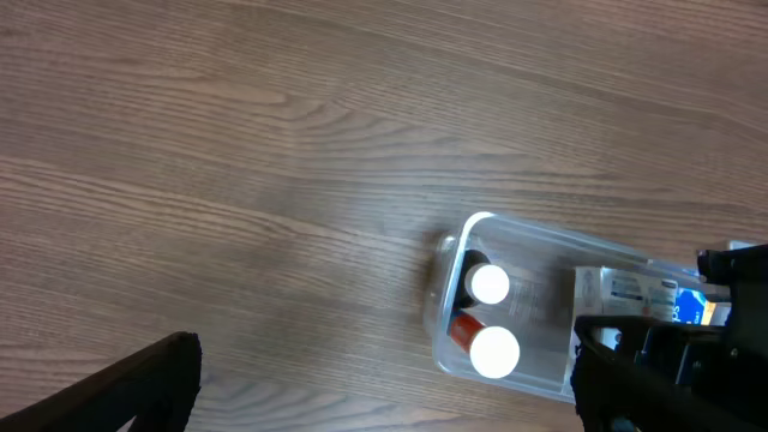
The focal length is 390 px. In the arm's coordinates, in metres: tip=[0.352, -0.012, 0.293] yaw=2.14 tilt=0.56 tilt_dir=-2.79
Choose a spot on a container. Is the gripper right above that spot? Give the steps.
Container: at (546, 322)
Where the gripper would land: (343, 276)
Error right in the picture ≈ 0.216 m
Error up in the picture ≈ -0.048 m
Picture right, in the arm's axes = (cos(yaw), sin(yaw)) = (cos(2.14), sin(2.14)) = (-0.539, 0.842)
Picture up, in the arm's axes = (-sin(yaw), cos(yaw)) = (-0.842, -0.539)
Move = error right · picture right + error up · picture up = 0.216 · (-0.539, 0.842) + (-0.048) · (-0.842, -0.539) = (-0.076, 0.208) m
New position = tip + move = (0.352, -0.012) + (-0.076, 0.208) = (0.276, 0.196) m
Distance to move = √((-0.076)² + 0.208²) = 0.221 m
Lined up (within 0.02 m)? 0.221 ≥ 0.02, so no
